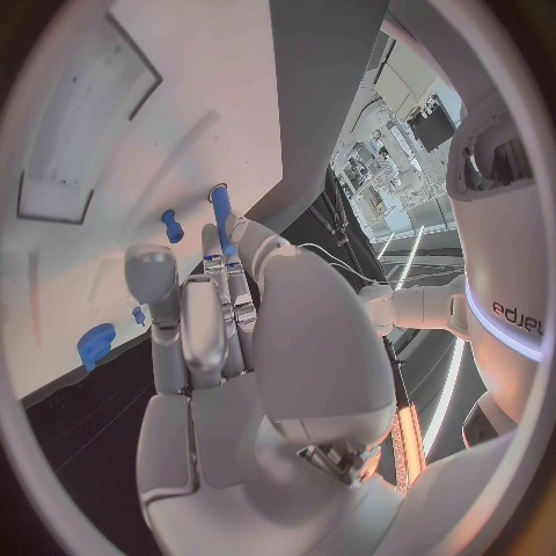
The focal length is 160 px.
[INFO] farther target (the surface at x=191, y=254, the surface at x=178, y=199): The surface at x=191, y=254
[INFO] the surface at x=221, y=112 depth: 7.8 centimeters
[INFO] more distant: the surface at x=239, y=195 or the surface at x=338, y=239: The surface at x=338, y=239
